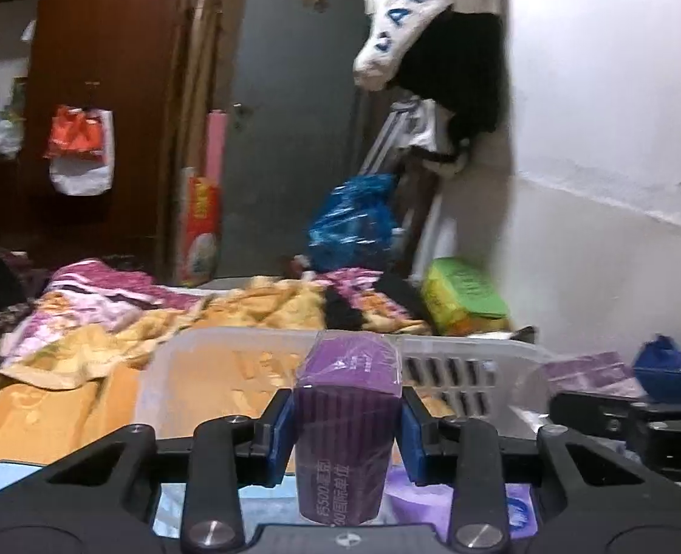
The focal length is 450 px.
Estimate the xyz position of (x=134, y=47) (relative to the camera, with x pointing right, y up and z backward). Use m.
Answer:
(-1.008, 1.137, -1.858)

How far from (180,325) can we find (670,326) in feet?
3.61

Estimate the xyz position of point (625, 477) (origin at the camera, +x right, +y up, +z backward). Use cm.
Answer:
(5.7, -4.0, -7.2)

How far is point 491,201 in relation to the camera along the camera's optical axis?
1322 millimetres

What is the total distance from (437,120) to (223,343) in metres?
1.24

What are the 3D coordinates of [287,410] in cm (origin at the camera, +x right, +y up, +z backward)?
(-1.7, -4.1, -13.7)

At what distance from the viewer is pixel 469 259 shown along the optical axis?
142.2cm

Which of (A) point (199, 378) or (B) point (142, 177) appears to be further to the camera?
(B) point (142, 177)

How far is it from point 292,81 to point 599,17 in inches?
73.99

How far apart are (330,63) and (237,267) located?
4.377 feet

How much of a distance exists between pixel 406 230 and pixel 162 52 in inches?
58.06

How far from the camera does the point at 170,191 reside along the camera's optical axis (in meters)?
2.31

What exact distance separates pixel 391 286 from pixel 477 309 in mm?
254

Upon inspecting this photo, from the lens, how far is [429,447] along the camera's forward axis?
111mm

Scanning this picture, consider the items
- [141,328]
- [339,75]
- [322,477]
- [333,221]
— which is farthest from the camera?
[339,75]

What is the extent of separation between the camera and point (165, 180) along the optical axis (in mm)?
2237

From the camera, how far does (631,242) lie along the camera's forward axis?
820 mm

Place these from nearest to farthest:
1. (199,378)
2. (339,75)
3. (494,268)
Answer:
(199,378)
(494,268)
(339,75)

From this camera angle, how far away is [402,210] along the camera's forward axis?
5.675 ft

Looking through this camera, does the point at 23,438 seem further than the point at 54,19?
No

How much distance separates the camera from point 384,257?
1.61 meters

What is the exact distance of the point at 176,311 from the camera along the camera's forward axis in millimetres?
1147

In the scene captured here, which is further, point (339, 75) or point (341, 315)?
point (339, 75)
